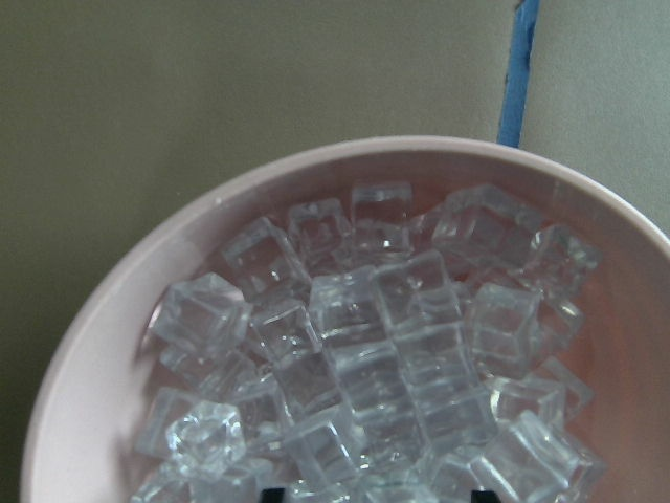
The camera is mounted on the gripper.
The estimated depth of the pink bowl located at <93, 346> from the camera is 12.9 cm.
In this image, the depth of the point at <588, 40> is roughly 21.7 cm.
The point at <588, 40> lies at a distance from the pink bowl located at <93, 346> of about 23.2 cm.
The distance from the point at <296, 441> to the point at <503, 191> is 10.9 cm.
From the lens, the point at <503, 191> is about 14.8 cm away.
